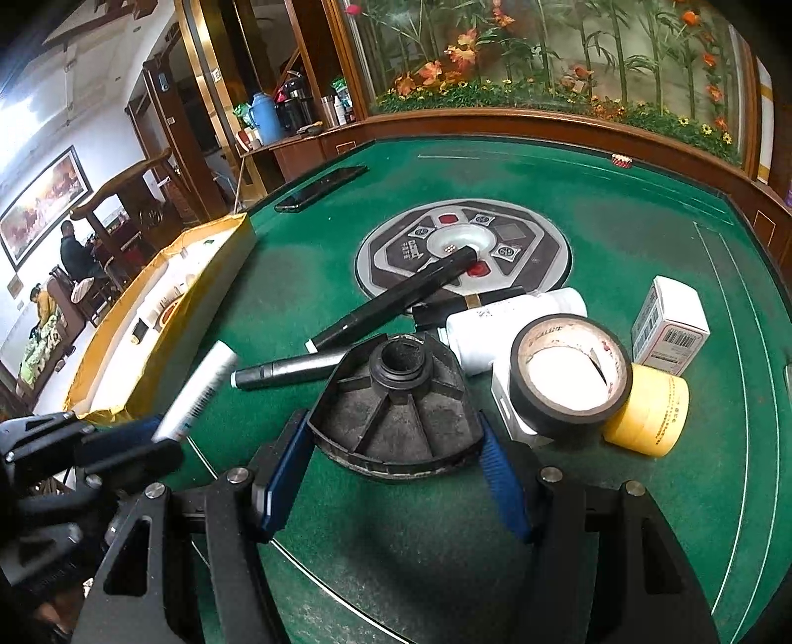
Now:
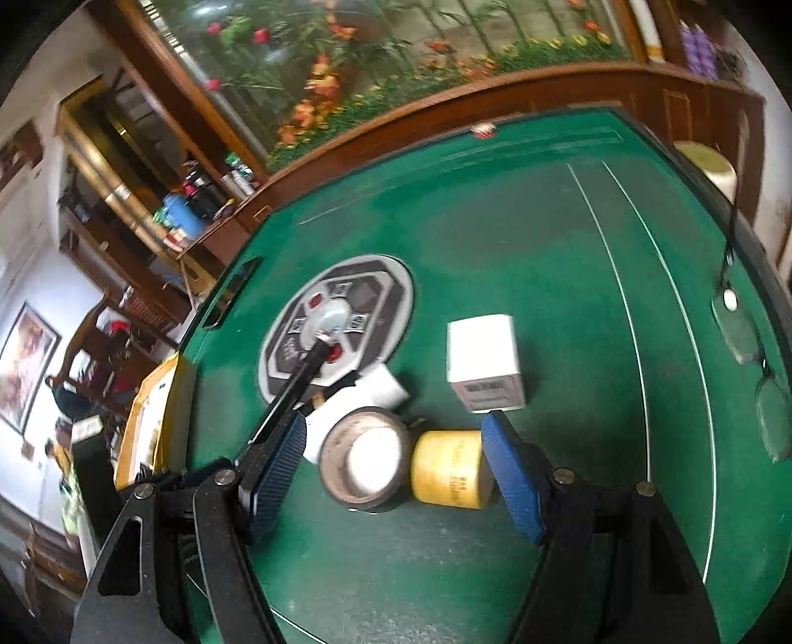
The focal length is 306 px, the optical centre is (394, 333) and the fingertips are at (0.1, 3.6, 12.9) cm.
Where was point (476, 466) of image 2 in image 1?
[686, 407]
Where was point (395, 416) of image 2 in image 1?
[611, 335]
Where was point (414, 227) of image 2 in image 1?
[560, 201]
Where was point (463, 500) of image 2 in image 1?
[661, 443]
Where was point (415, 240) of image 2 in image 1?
[562, 211]
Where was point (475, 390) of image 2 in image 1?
[669, 341]
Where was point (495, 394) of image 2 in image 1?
[673, 353]
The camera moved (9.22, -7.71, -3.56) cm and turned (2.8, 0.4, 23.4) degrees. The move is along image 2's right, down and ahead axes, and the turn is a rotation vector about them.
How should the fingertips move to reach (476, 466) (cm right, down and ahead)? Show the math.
Match in image 1: (686, 407)
Lens distortion: too large to triangulate
Estimated depth ≈ 11.8 cm
Right of the camera ≈ 3.5 cm
Down from the camera ≈ 5.7 cm
From the fingertips = (right, down, depth) - fingertips = (3.5, 5.7, 11.8) - (0.1, 3.6, 12.9) = (3.4, 2.1, -1.1) cm
Is that point where the fingertips would close? maybe
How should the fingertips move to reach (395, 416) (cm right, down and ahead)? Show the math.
Match in image 1: (611, 335)
Lens distortion: too large to triangulate
Estimated depth ≈ 15.3 cm
Right of the camera = (x - centre x) · depth / focal length = (395 - 394) · 15.3 / 306 = 0.1 cm
Down from the camera = (y - centre y) · depth / focal length = (416 - 333) · 15.3 / 306 = 4.2 cm
From the fingertips = (right, down, depth) - fingertips = (0.1, 4.2, 15.3) - (0.1, 3.6, 12.9) = (0.0, 0.6, 2.4) cm
Is that point where the fingertips would close? no
